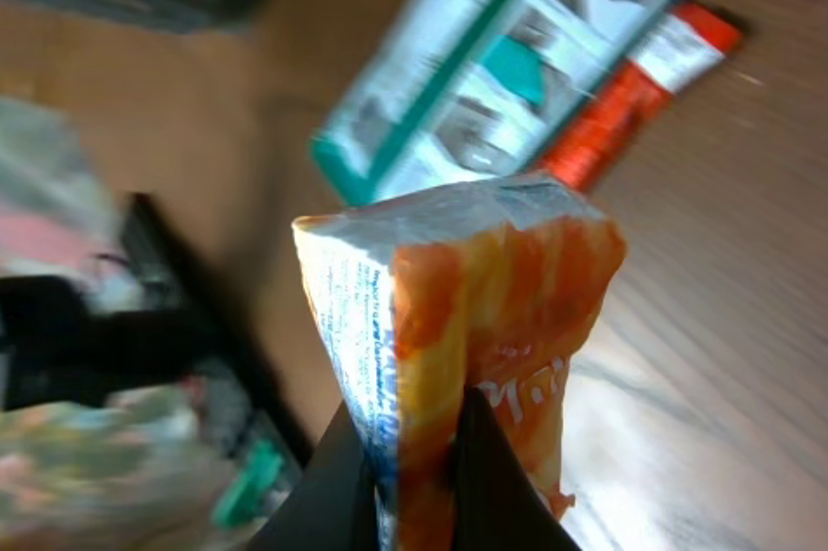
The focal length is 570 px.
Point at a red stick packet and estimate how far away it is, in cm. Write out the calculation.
Pixel: (687, 44)
Edge pixels: (615, 74), (655, 115)
Apparent size = sqrt((655 - 615)^2 + (115 - 74)^2) = 57 px
Actual size ≈ 2.6 cm
Distance = focal length * actual size / apparent size = 570 * 2.6 / 57 = 26.0 cm
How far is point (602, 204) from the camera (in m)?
0.274
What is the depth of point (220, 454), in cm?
43.4
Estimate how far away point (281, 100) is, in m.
0.453
